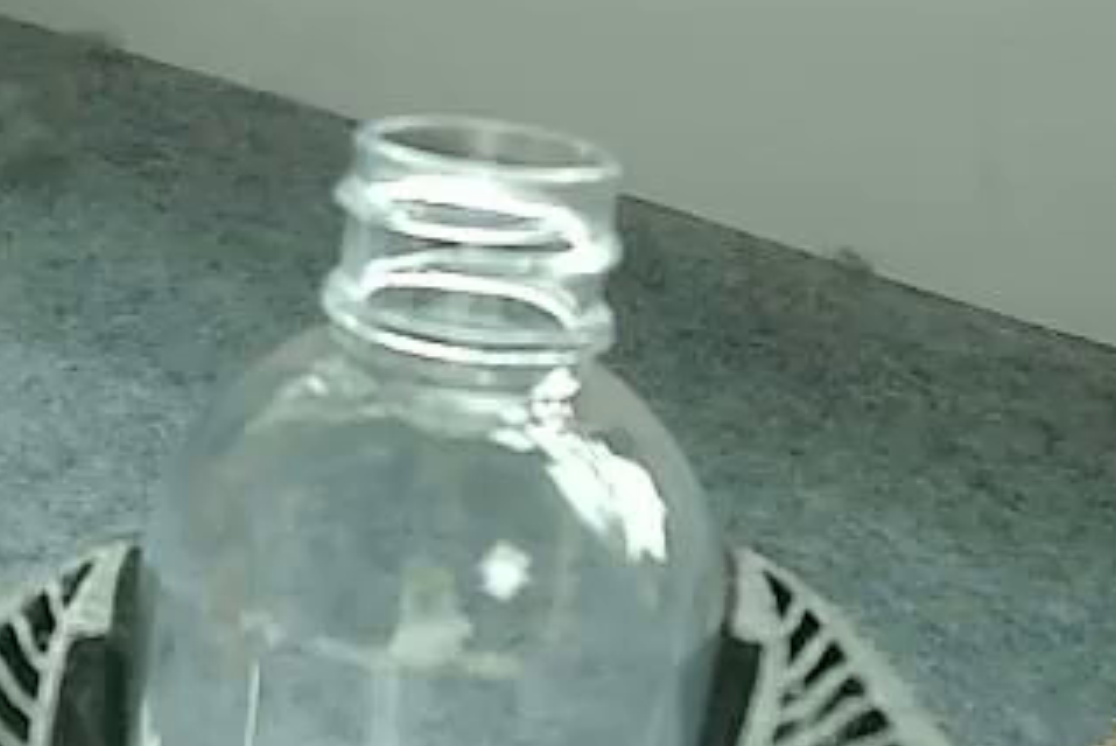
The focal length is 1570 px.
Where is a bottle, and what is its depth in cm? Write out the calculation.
Location: (435, 583)
Edge pixels: (140, 610), (709, 656)
Span in pixels = √((709 − 140)² + (656 − 610)²) = 571 px
Physical span ≈ 4.0 cm
Distance from the camera = focal length × physical span ÷ span in pixels = 1570 × 4.0 ÷ 571 = 11.0 cm
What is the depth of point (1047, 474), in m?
0.381
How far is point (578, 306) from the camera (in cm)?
10.3
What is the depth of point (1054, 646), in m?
0.329
